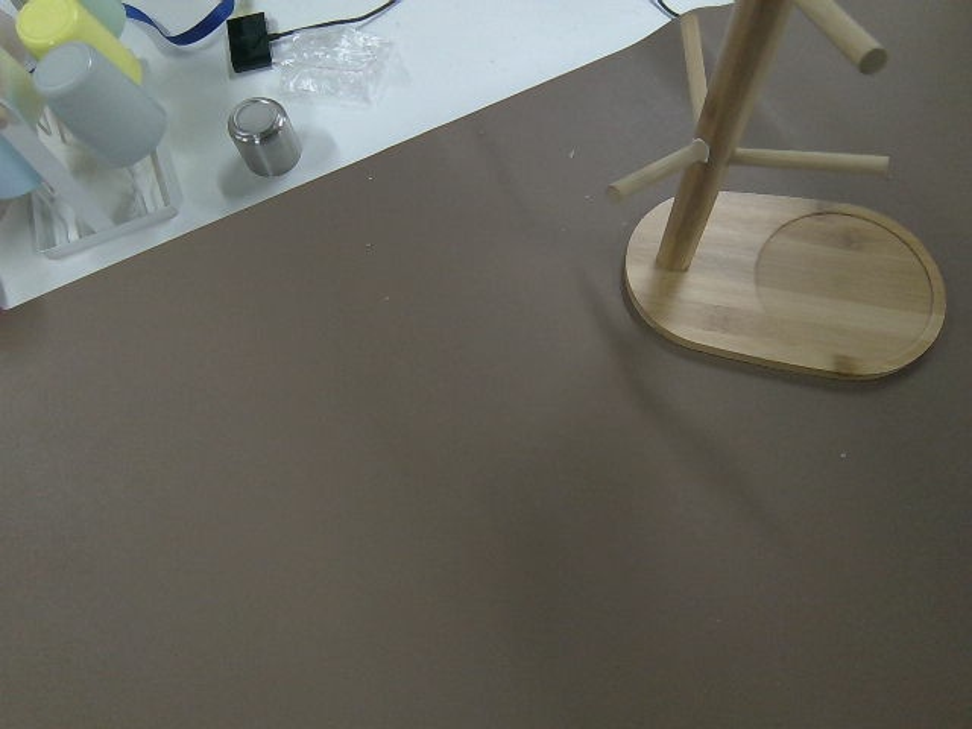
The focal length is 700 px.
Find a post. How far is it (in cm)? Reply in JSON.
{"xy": [757, 23], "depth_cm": 31.2}
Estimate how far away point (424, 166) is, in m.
0.568
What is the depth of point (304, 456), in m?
0.479
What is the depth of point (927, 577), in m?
0.426
